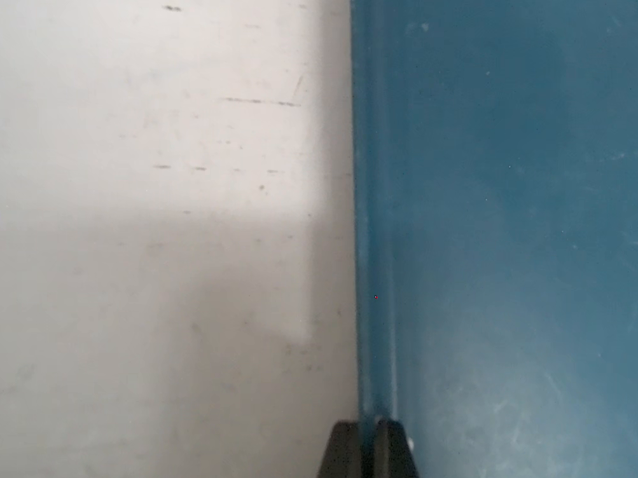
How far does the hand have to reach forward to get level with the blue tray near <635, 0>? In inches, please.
About 2.5 inches.
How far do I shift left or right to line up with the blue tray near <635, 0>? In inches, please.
Right: 2.7 inches.
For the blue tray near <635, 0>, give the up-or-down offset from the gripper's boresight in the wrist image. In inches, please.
Up: 3.2 inches.
